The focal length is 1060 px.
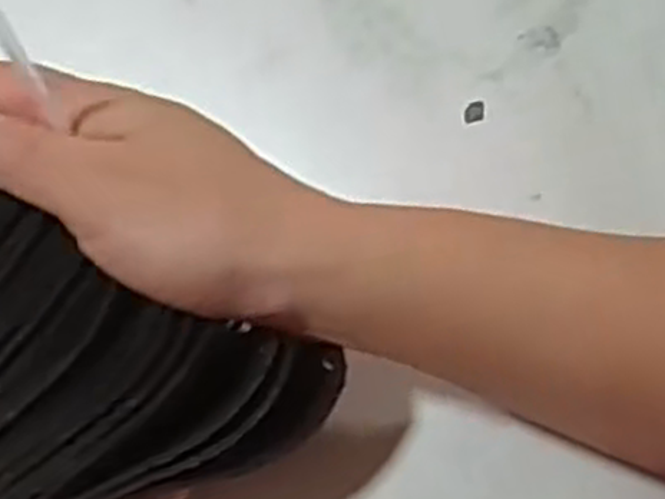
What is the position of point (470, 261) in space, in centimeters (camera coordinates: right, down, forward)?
(4.0, 0.3, 30.4)

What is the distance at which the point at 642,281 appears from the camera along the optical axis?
0.295 meters

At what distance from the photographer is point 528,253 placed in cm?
30.2

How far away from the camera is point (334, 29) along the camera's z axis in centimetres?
41.0

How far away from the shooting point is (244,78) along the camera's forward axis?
0.408 metres

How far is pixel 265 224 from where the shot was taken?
0.995ft

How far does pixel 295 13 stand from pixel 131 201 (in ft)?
0.460

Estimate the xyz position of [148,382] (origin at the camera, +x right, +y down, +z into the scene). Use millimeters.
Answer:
(-51, 36, 319)

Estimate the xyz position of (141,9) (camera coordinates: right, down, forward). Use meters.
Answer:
(-0.073, -0.093, 0.417)

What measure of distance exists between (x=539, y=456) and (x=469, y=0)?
0.562 ft

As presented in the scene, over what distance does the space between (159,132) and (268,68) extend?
10.4 cm

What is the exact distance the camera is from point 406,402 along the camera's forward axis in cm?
37.6

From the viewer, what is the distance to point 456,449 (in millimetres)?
368

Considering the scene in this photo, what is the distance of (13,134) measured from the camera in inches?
12.42

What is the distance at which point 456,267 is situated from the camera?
0.304 m
